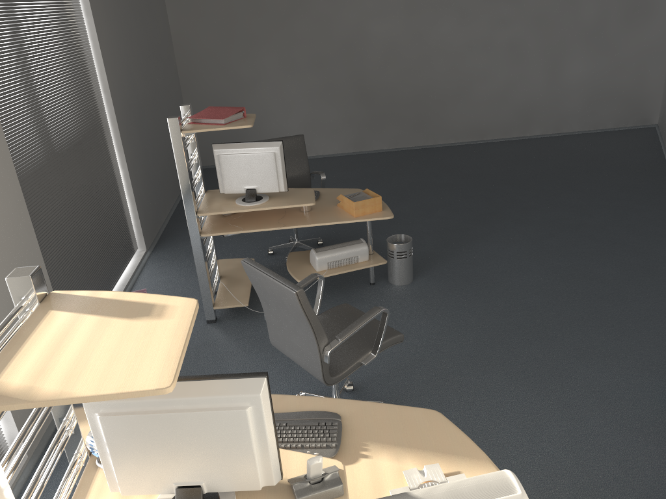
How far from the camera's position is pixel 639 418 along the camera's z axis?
312cm

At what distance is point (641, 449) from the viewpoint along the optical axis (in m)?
2.92

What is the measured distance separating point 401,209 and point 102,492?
493 centimetres

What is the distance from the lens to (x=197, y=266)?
13.8 feet

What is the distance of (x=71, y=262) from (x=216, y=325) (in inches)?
44.3

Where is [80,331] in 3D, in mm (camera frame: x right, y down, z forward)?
(-660, 216, 1511)

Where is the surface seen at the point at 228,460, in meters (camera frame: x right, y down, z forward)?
(-0.29, 0.59, 1.61)

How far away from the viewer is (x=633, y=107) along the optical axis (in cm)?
861

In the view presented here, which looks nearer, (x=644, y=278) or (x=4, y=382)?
(x=4, y=382)

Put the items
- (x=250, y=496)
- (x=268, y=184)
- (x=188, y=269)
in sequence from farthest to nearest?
(x=188, y=269) > (x=268, y=184) > (x=250, y=496)

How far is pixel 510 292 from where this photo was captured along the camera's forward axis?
448cm

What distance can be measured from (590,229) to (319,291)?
332 cm

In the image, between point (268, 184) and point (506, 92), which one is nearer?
point (268, 184)

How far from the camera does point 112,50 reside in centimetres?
526

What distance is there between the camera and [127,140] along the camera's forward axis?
5.43 meters

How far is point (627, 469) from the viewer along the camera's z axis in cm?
282

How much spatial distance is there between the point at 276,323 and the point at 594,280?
2.82 metres

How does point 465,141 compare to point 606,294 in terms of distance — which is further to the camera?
point 465,141

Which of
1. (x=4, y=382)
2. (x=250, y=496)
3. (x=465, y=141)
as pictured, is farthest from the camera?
(x=465, y=141)

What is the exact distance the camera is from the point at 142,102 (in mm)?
6056

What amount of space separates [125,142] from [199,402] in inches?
172

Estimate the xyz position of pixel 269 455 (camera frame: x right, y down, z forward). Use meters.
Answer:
(-0.18, 0.58, 1.62)

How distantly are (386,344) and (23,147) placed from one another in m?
2.53
